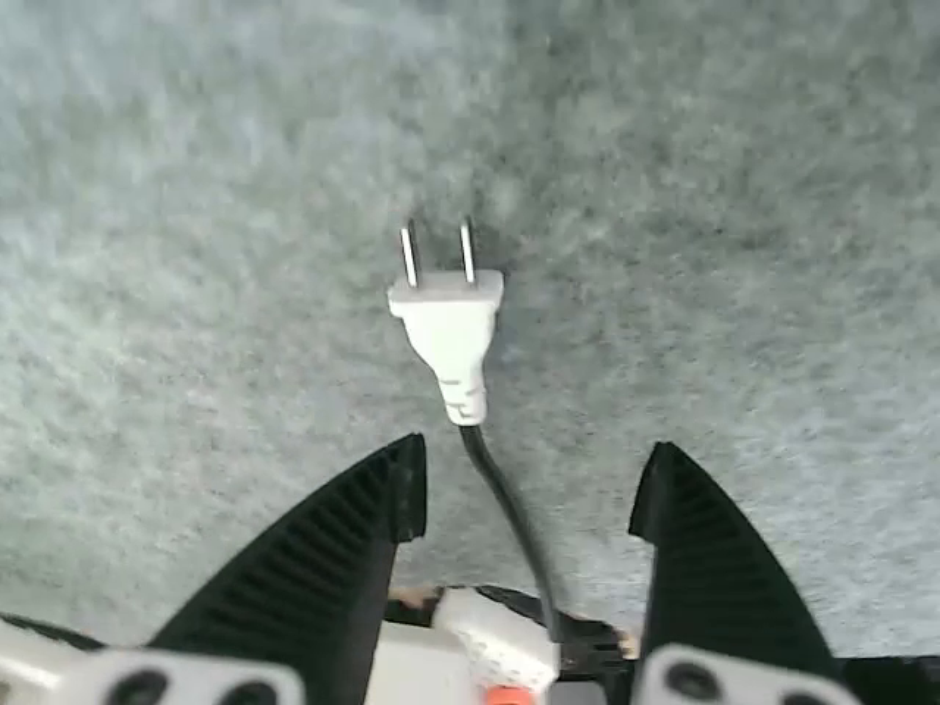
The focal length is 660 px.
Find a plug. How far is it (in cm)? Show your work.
Location: (445, 309)
Edges: (392, 313), (494, 327)
Size in pixels = √((494 − 392)² + (327 − 313)²) = 103 px
Physical size ≈ 2.3 cm
Depth = focal length × physical size / size in pixels = 660 × 2.3 / 103 = 14.7 cm
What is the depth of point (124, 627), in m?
0.298
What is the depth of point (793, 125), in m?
0.123
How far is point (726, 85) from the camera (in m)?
0.119
